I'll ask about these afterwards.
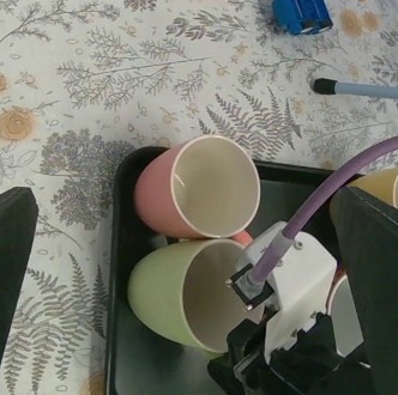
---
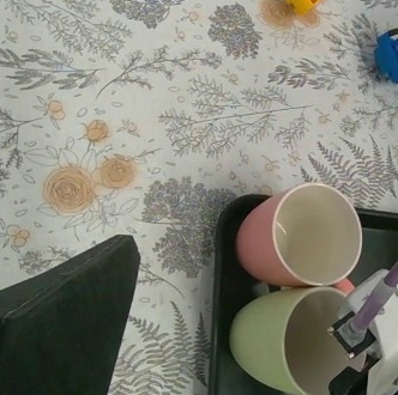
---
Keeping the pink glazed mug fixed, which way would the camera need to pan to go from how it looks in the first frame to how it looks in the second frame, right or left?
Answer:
left
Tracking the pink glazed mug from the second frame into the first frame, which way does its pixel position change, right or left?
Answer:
left
